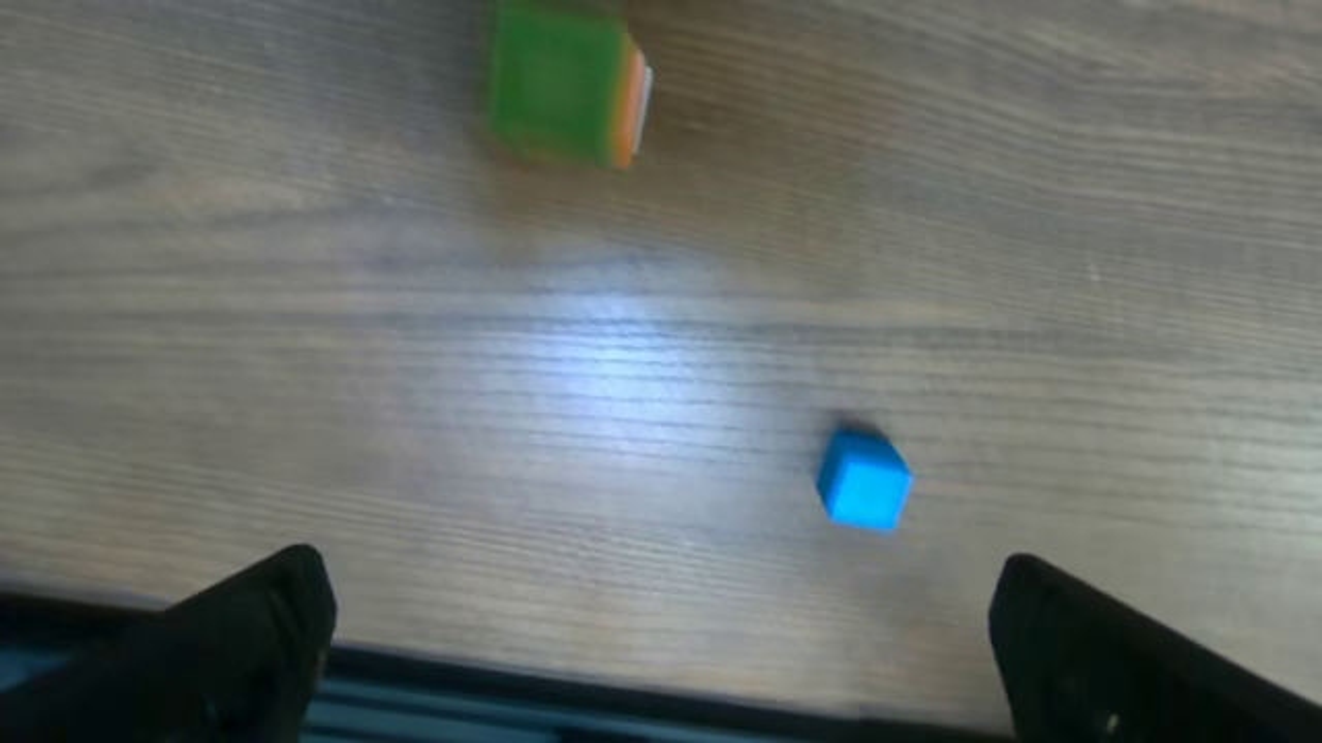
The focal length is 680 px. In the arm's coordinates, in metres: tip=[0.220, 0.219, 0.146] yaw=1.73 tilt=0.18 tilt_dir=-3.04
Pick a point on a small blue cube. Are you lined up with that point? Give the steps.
Small blue cube: at (866, 479)
Spot straight below the gripper: (660, 326)
Error right in the image ≈ 0.078 m
Error up in the image ≈ -0.052 m
Image right, in the arm's axes = (cos(yaw), sin(yaw)) = (cos(1.73), sin(1.73)) = (-0.159, 0.987)
Image up, in the arm's axes = (-sin(yaw), cos(yaw)) = (-0.987, -0.159)
Move = error right · image right + error up · image up = 0.078 · (-0.159, 0.987) + (-0.052) · (-0.987, -0.159) = (0.039, 0.085) m
Target = tip + move = (0.220, 0.219) + (0.039, 0.085) = (0.259, 0.304) m
Distance to move = √(0.039² + 0.085²) = 0.094 m
Lined up (within 0.02 m)? 0.094 ≥ 0.02, so no
